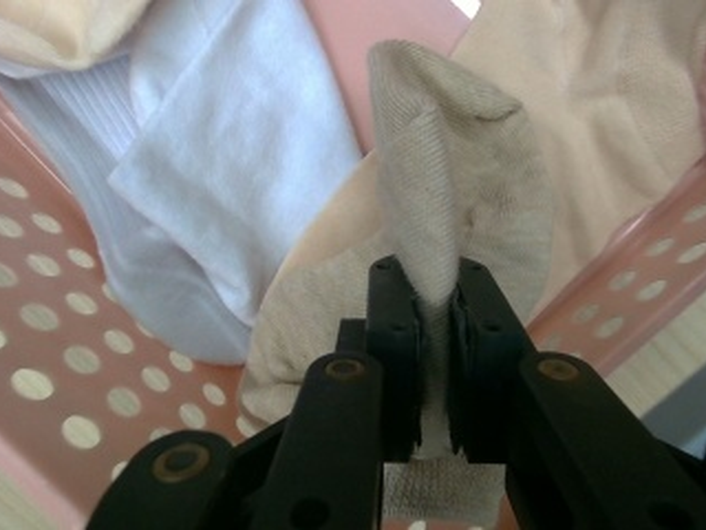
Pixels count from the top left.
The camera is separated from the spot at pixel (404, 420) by 3.2 in.
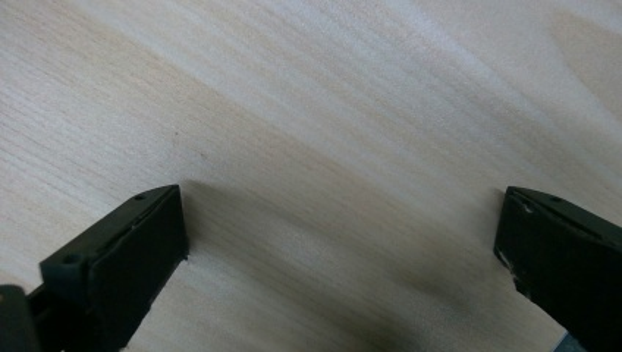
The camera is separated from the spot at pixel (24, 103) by 3.7 in.
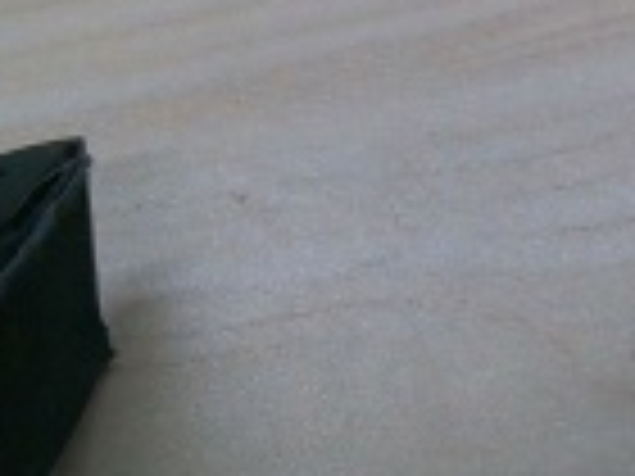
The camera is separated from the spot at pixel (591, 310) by 5.3 in.
